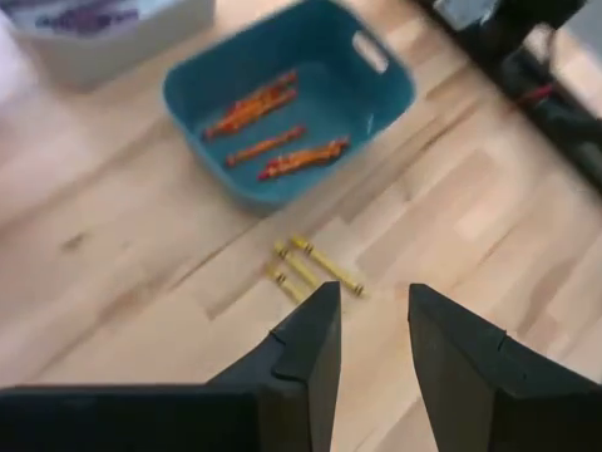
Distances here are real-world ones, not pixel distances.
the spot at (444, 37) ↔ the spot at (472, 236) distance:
0.268 metres
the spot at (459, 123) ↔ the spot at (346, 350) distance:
0.300 metres
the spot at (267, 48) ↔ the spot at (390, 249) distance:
0.231 metres
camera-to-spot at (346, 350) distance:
0.371 metres
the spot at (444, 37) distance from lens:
0.510 metres
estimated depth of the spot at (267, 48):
0.398 metres
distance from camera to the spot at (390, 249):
0.409 metres
